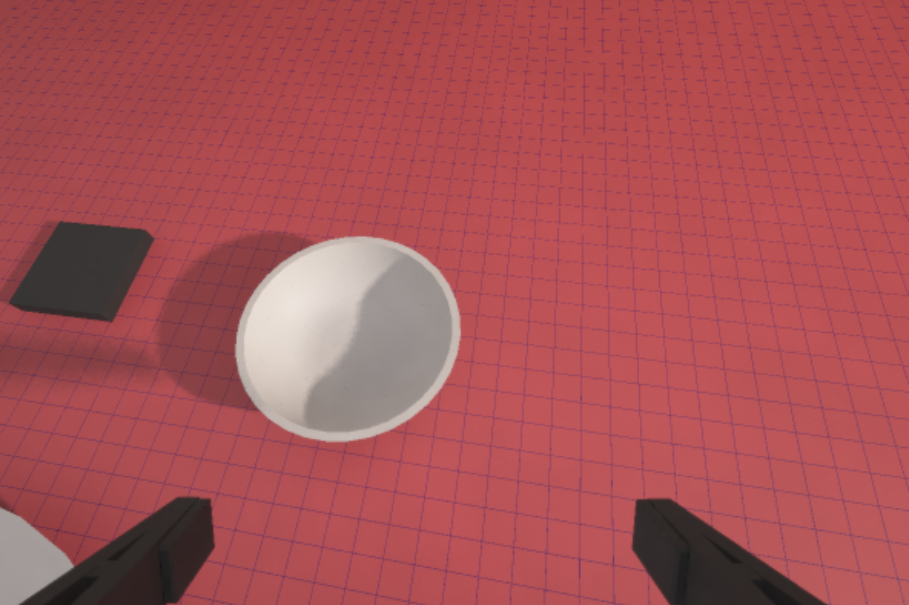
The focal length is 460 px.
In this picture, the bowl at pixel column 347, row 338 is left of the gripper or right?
Left
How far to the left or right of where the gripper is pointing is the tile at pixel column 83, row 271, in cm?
16 cm to the left
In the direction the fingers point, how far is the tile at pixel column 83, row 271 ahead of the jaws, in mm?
Around 133 mm
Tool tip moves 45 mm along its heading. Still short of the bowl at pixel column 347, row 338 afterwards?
Yes
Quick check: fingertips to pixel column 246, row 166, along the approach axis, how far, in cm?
Around 18 cm
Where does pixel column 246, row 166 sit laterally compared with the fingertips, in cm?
10 cm to the left
